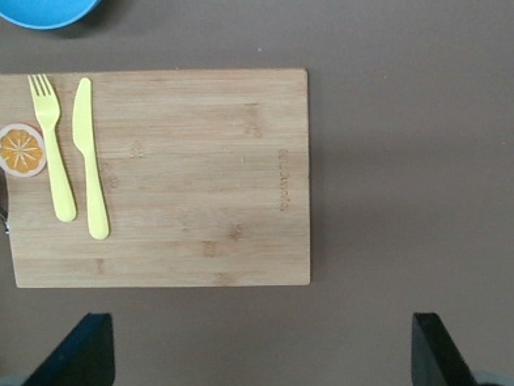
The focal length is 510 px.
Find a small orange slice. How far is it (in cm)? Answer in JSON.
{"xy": [20, 143], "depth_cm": 52.7}
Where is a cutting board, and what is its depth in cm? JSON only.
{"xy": [203, 149], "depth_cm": 53.2}
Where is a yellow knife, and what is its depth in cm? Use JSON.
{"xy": [84, 114], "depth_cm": 52.3}
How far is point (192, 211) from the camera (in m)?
0.545
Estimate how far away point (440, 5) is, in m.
0.517
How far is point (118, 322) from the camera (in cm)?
58.2
